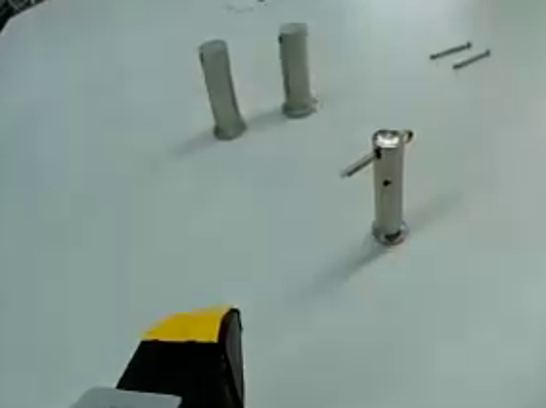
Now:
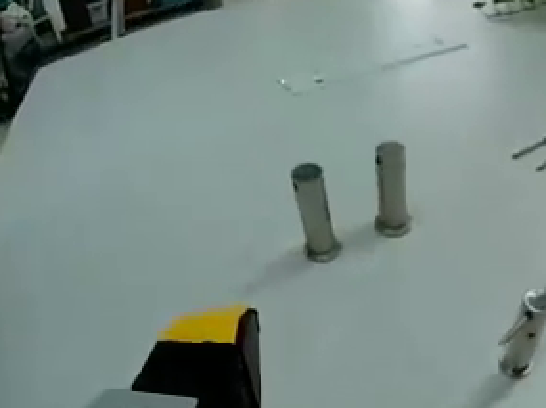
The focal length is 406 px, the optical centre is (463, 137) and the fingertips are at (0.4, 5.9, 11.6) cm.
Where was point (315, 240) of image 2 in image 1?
[221, 119]
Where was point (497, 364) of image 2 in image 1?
[369, 231]
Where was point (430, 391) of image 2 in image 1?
[299, 251]
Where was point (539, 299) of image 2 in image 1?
[390, 138]
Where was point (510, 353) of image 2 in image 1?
[378, 215]
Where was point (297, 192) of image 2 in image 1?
[205, 70]
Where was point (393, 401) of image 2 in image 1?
[263, 259]
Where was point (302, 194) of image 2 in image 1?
[209, 72]
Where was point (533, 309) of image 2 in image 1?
[382, 145]
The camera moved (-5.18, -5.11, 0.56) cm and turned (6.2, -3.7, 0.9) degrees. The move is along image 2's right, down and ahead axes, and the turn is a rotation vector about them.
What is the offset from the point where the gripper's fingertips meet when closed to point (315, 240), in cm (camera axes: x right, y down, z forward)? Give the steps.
Same point in image 1: (221, 119)
Lens distortion: too large to triangulate
Depth ≈ 24.0 cm
Right of the camera ≈ -9.4 cm
Down from the camera ≈ 6.5 cm
From the fingertips = (right, down, depth) - fingertips = (-9.4, 6.5, 24.0) - (0.4, 5.9, 11.6) = (-9.8, 0.6, 12.4) cm
Is that point where the fingertips would close? no
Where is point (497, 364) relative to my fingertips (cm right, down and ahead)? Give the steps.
Same point in image 1: (369, 231)
Lens distortion: significant, but it mostly cancels in the depth
With the camera's turn undone = (369, 231) rotated by (-6.2, 3.7, -0.9) degrees = (396, 278)
Disparity in x = 396 - 497 = -101 px
Pixels from centre = 396 - 463 = -67 px
Depth = (focal length * move right - pixels from centre * move ahead) / disparity = (406 * (-5.18) - (-67) * 0.56) / (-101) = (-2103.08 - (-37.52)) / (-101) = -2065.56 / (-101) = 20.5 cm
Right of the camera ≈ 1.9 cm
Down from the camera ≈ 13.0 cm
From the fingertips = (right, down, depth) - fingertips = (1.9, 13.0, 20.5) - (0.4, 5.9, 11.6) = (1.5, 7.1, 8.9) cm
Is that point where the fingertips would close? no
